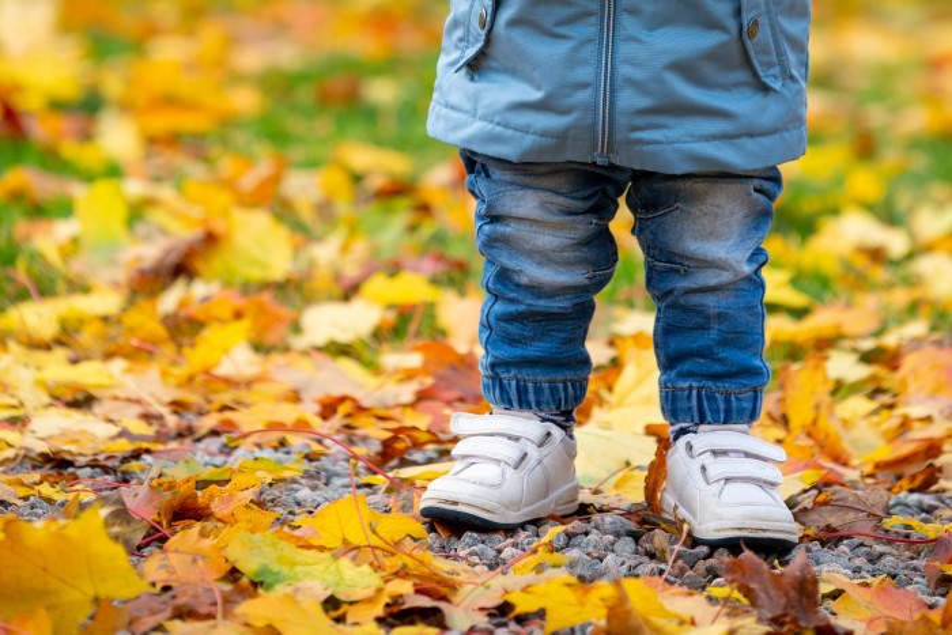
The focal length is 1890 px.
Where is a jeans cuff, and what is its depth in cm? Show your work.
Position in the image: (710, 405)
Edge pixels: (661, 404), (762, 405)
Size in pixels = √((762 - 661)² + (405 - 404)²) = 101 px
Physical size ≈ 8.0 cm
Distance = focal length · physical size / size in pixels = 1890 · 8.0 / 101 = 149.7 cm
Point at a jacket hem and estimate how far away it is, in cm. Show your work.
Position in the image: (626, 148)
Edge pixels: (427, 132), (803, 154)
Size in pixels = √((803 - 427)² + (154 - 132)²) = 377 px
Physical size ≈ 28.7 cm
Distance = focal length · physical size / size in pixels = 1890 · 28.7 / 377 = 143.9 cm
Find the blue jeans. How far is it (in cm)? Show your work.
Position in the image: (581, 261)
Edge pixels: (480, 250), (763, 307)
Size in pixels = √((763 - 480)² + (307 - 250)²) = 289 px
Physical size ≈ 22.9 cm
Distance = focal length · physical size / size in pixels = 1890 · 22.9 / 289 = 149.8 cm
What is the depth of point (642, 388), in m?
1.75
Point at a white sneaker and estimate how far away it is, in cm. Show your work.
Position in the image: (505, 473)
Edge pixels: (423, 494), (574, 457)
Size in pixels = √((574 - 423)² + (494 - 457)²) = 155 px
Physical size ≈ 12.3 cm
Distance = focal length · physical size / size in pixels = 1890 · 12.3 / 155 = 150.0 cm
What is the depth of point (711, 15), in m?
1.42
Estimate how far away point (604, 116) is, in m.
1.42
